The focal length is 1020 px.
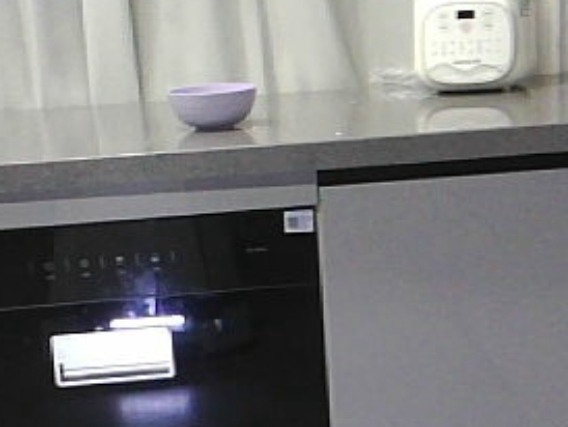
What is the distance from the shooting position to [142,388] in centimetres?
144.4

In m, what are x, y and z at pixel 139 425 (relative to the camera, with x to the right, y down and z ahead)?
(-0.203, 0.300, 1.456)

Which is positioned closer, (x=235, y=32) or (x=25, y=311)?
(x=25, y=311)

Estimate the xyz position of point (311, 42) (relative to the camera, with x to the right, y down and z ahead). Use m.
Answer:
(0.053, -0.320, 1.967)

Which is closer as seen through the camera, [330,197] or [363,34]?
[330,197]

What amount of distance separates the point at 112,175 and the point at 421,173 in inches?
15.98

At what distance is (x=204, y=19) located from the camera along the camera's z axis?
6.381 feet

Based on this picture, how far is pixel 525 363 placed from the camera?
145.3 centimetres

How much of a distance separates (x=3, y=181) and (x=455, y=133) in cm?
58.8

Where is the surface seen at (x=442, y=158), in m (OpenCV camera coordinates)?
(0.209, -0.072, 1.366)

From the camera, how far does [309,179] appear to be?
54.42 inches

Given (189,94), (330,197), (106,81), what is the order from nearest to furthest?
(330,197) < (189,94) < (106,81)

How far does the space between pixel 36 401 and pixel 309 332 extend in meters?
0.390

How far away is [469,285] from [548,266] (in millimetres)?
111

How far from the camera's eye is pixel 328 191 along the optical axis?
138.3 centimetres

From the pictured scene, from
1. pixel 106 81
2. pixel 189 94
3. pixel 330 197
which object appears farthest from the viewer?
pixel 106 81

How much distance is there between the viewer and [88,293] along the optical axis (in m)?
1.409

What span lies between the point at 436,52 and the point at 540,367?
568 millimetres

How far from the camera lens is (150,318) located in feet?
4.660

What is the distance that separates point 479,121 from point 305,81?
0.610 meters

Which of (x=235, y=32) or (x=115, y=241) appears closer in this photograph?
(x=115, y=241)

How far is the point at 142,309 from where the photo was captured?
1417 mm

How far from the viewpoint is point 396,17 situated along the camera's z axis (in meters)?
1.973
